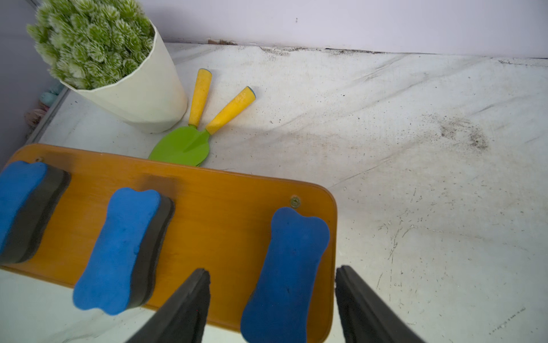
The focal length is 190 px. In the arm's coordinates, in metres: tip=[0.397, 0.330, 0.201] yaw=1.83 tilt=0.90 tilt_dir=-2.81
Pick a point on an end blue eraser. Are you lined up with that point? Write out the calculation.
End blue eraser: at (292, 252)
Where the gripper would land if it went straight down: (274, 275)
Error right in the image ≈ 0.010 m
Error up in the image ≈ 0.012 m
Image right, in the arm's axes = (cos(yaw), sin(yaw)) = (cos(1.83), sin(1.83)) = (-0.256, 0.967)
Image up, in the arm's axes = (-sin(yaw), cos(yaw)) = (-0.967, -0.256)
Move = error right * image right + error up * image up = 0.010 * (-0.256, 0.967) + 0.012 * (-0.967, -0.256) = (-0.014, 0.007) m
New position = tip + move = (0.397, 0.330) + (-0.014, 0.007) = (0.383, 0.337) m
Distance to move = sqrt((-0.014)^2 + 0.007^2) = 0.016 m
Lined up (within 0.02 m)? 0.016 < 0.02, so yes
